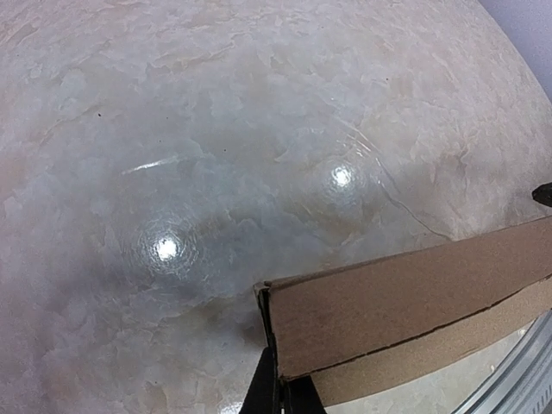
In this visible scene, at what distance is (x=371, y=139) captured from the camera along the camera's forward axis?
250 mm

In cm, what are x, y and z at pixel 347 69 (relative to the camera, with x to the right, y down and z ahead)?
(6.8, -13.3, 26.9)

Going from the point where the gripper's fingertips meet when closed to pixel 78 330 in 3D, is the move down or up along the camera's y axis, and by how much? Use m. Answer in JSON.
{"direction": "down", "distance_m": 0.031}

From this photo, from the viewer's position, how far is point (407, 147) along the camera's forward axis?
0.844 feet

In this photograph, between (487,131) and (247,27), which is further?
(487,131)

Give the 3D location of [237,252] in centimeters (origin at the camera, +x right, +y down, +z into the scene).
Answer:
(-2.6, 3.0, 20.1)

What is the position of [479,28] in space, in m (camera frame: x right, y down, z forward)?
(0.358, -0.316, 0.387)

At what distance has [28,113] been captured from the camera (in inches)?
7.51

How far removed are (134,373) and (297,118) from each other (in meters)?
0.22

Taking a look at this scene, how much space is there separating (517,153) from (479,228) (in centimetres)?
15.5

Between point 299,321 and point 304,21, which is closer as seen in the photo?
point 299,321

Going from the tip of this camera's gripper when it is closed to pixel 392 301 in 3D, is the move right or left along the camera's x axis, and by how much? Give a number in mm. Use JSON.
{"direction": "right", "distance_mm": 36}

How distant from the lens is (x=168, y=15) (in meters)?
0.25

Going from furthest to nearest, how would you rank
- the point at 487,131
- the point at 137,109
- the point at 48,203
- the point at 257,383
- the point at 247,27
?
the point at 487,131 → the point at 247,27 → the point at 137,109 → the point at 48,203 → the point at 257,383

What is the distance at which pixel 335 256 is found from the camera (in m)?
0.21

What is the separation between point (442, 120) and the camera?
28.1cm

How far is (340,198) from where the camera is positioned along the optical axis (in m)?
0.23

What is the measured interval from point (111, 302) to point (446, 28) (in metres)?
0.52

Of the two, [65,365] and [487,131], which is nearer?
[65,365]

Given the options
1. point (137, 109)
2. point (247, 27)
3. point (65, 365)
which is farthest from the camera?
point (247, 27)

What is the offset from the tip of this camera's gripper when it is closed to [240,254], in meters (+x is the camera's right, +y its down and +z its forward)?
(-0.026, -0.020, 0.106)

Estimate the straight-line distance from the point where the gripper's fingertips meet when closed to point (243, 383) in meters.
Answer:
0.11

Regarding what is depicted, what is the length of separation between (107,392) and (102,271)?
0.273ft

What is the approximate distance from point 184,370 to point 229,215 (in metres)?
0.11

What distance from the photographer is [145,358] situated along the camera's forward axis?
168mm

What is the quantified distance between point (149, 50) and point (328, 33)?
7.03 inches

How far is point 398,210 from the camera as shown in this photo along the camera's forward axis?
23.7 centimetres
